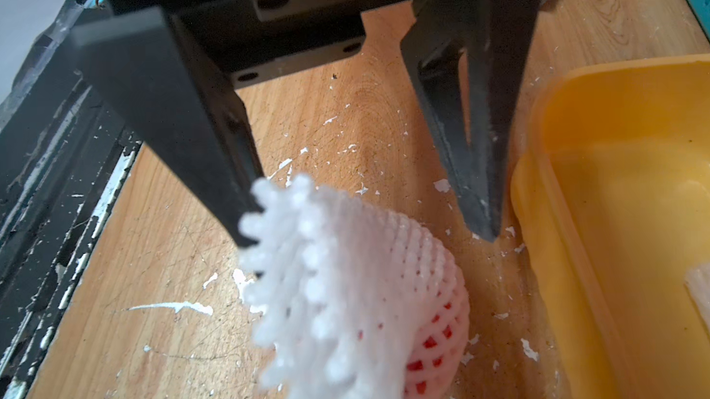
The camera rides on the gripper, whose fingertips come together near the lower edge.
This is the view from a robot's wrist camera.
In the tool frame, what is the left/right and up/down move toward the yellow tray at (x=678, y=168)?
(A) left by 21 centimeters, up by 0 centimeters
(B) right by 21 centimeters, up by 0 centimeters
Answer: (B)
tcp to the yellow tray at (x=678, y=168) along the approach axis, how far
(A) 28 centimeters
(B) 14 centimeters
Answer: (B)
